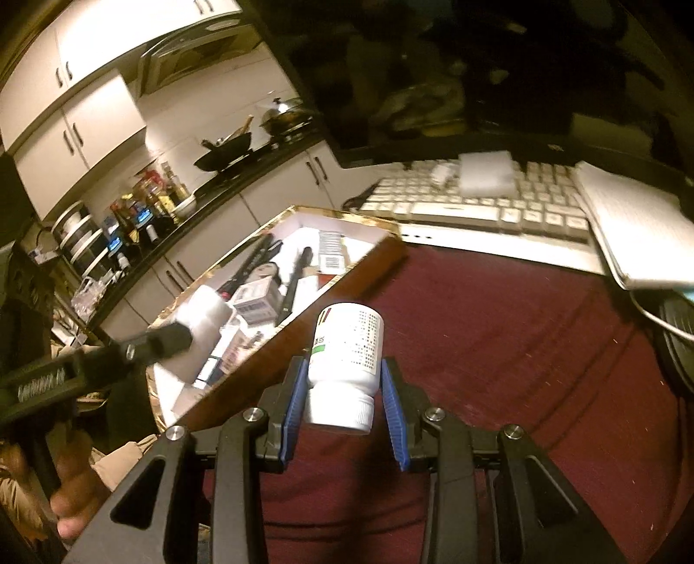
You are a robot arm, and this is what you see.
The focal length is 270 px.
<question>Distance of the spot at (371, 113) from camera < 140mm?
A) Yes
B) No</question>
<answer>B</answer>
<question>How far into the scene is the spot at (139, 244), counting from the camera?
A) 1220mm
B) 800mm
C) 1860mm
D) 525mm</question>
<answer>B</answer>
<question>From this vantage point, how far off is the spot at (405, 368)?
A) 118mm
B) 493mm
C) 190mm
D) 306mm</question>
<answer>C</answer>
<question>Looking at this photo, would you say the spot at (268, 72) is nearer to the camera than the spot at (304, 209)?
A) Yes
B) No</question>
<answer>B</answer>
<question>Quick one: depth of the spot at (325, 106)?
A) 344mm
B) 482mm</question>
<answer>A</answer>
